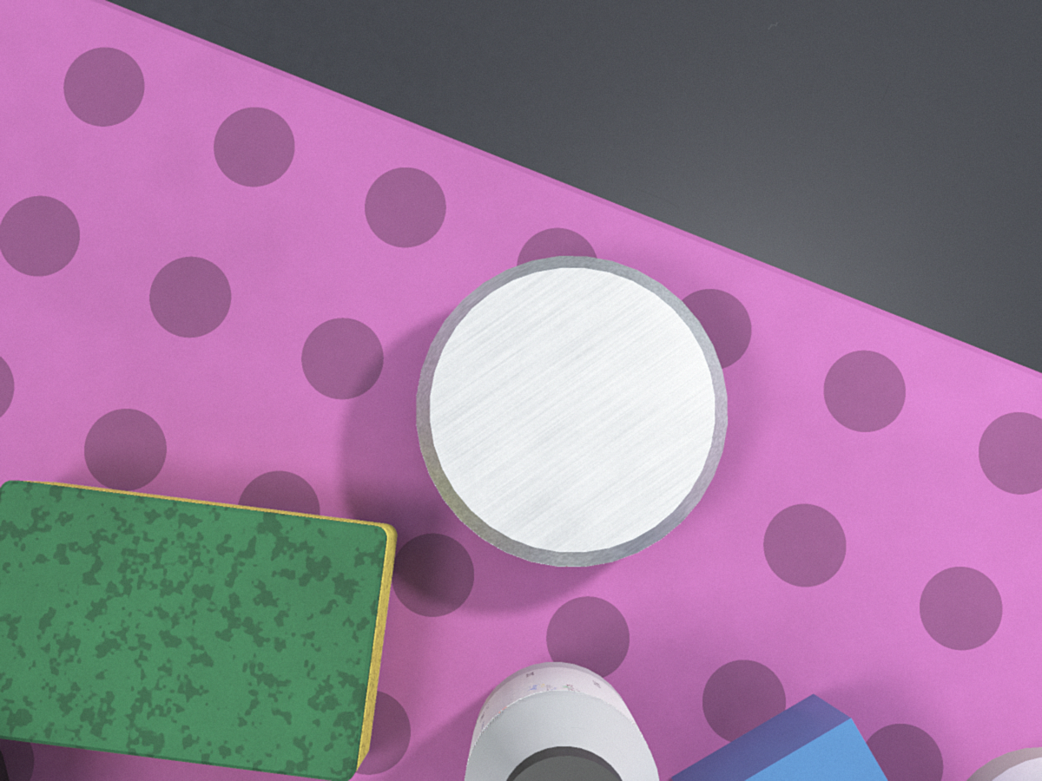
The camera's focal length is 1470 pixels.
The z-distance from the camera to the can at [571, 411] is 39.7 centimetres.
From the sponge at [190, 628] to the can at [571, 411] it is 11.6 centimetres.
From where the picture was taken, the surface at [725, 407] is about 40.0 centimetres away.
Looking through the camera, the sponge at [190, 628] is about 38.8 centimetres away.
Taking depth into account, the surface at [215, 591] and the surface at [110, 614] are 2.8 centimetres apart.
